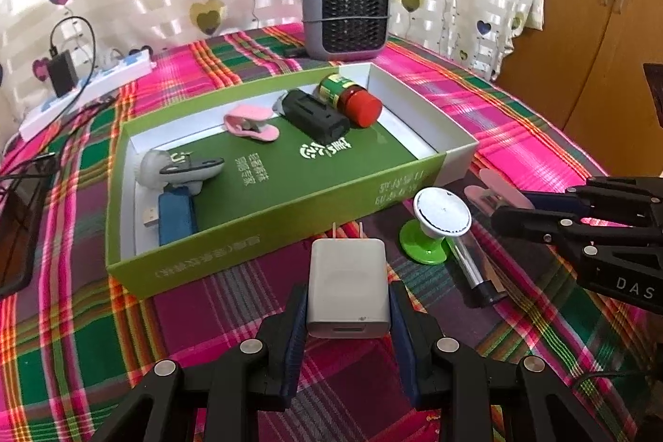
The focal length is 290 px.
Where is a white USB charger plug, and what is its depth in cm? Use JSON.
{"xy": [347, 287], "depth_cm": 11.1}
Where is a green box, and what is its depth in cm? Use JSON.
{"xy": [270, 224], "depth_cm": 14.0}
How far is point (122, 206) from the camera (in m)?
0.147
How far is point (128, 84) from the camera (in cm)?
30.6
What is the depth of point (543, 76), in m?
0.750
